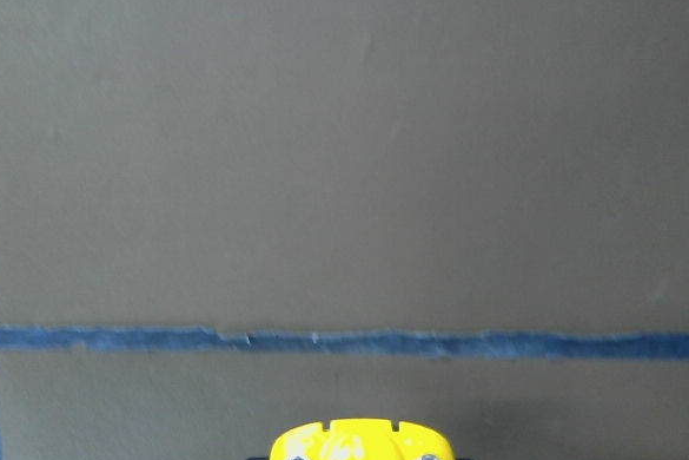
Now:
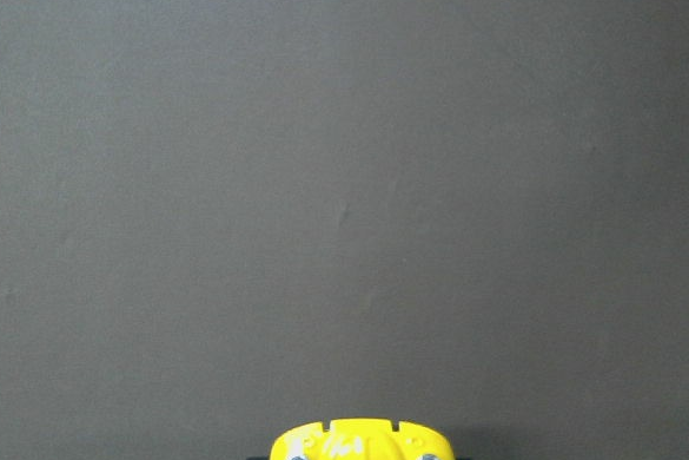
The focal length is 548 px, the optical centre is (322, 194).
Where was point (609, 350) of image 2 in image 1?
[632, 181]
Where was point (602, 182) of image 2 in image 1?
[639, 10]
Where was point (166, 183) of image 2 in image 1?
[194, 24]
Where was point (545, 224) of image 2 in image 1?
[576, 56]
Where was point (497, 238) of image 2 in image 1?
[525, 72]
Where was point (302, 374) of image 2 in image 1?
[330, 205]
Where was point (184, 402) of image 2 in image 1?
[222, 231]
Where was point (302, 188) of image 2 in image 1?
[328, 24]
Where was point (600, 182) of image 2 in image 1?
[636, 10]
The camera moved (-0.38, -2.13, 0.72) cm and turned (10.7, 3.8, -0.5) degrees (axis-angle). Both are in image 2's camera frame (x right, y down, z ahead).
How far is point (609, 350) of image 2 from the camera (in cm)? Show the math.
In image 1: (632, 181)
Lens distortion: small
Corrected for the turn = (632, 181) rotated by (-10.7, -3.8, 0.5) degrees = (589, 285)
Parallax in y = 285 - 350 = -65 px
Pixels from centre = 285 - 194 = 91 px
Depth = (focal length * move down - pixels from centre * move ahead) / parallax = (548 * (-2.13) - 91 * 0.72) / (-65) = (-1167.24 - 65.52) / (-65) = -1232.76 / (-65) = 19.0 cm
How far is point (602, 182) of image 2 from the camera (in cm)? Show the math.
In image 1: (639, 10)
Lens distortion: small
Corrected for the turn = (639, 10) rotated by (-10.7, -3.8, 0.5) degrees = (581, 125)
Parallax in y = 125 - 182 = -57 px
Pixels from centre = 125 - 194 = -69 px
Depth = (focal length * move down - pixels from centre * move ahead) / parallax = (548 * (-2.13) - (-69) * 0.72) / (-57) = (-1167.24 - (-49.68)) / (-57) = -1117.56 / (-57) = 19.6 cm
